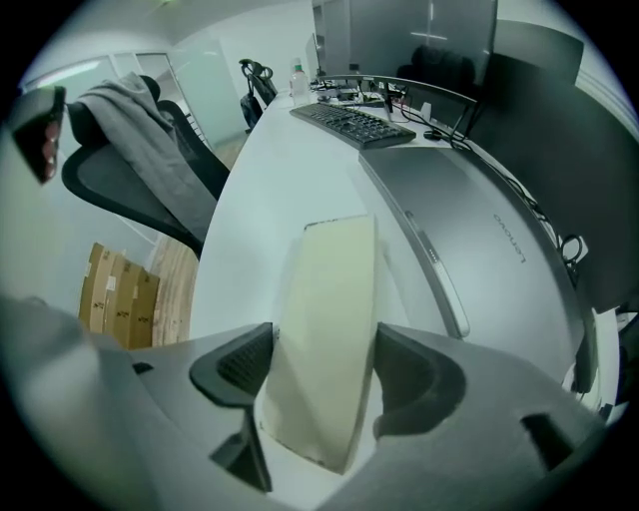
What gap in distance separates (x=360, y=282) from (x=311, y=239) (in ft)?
0.15

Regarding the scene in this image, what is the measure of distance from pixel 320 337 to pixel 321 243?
0.06 meters

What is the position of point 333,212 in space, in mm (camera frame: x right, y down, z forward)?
(14, -43, 163)

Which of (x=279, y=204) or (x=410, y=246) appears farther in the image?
(x=279, y=204)

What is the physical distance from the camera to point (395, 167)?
6.35 inches

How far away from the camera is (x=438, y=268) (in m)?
0.10

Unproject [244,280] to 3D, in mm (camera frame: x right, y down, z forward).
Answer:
(-74, 29, 133)

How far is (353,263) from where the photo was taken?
0.09 metres

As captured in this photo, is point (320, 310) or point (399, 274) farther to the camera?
point (399, 274)

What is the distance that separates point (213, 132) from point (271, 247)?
13.284 feet

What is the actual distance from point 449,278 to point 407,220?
0.06 metres

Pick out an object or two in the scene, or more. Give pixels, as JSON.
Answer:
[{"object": "cream glasses case", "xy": [330, 330]}, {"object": "laptop", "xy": [479, 231]}]

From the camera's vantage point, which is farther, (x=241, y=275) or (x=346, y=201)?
(x=346, y=201)

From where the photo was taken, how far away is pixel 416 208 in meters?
0.12

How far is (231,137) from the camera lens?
2.56m

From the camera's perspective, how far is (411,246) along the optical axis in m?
0.12

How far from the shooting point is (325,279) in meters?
0.09

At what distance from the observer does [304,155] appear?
0.24 meters
